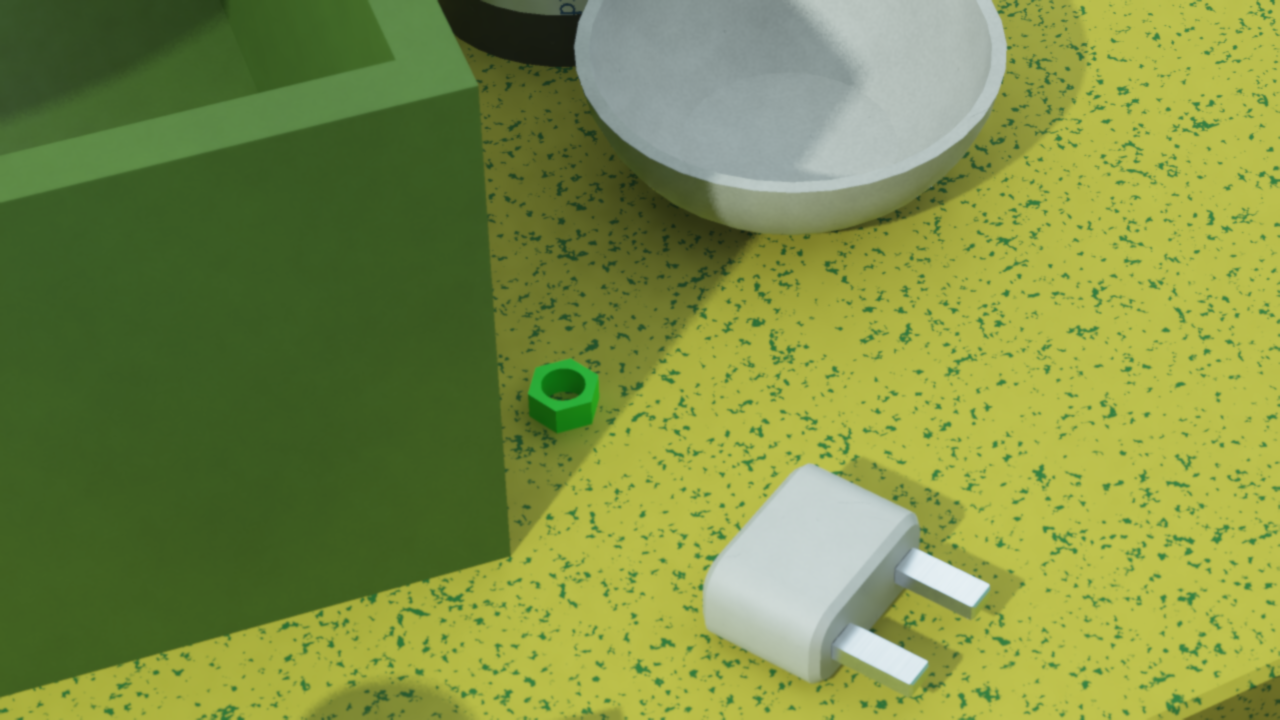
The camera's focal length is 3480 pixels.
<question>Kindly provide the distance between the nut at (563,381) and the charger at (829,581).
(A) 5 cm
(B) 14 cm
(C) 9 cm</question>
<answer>C</answer>
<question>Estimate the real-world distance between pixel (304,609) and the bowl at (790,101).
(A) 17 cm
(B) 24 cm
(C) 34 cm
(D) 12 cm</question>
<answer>A</answer>
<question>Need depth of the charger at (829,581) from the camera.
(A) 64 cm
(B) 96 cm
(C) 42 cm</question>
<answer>A</answer>
